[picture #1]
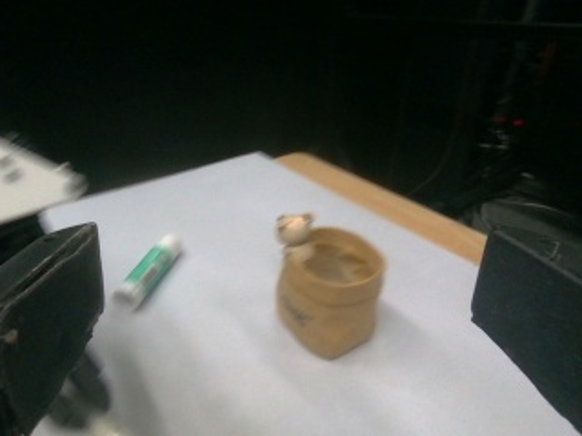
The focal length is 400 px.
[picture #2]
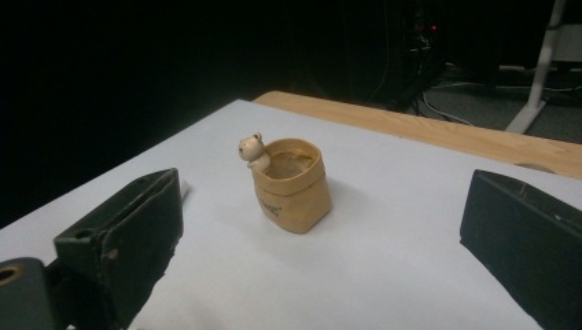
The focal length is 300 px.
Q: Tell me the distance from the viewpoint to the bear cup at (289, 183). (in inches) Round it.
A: 11 inches.
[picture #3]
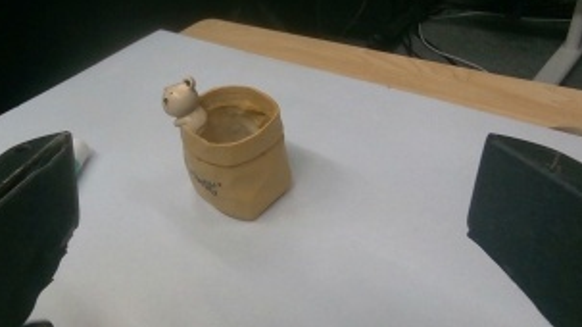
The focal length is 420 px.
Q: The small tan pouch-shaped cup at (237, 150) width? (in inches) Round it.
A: 3 inches.
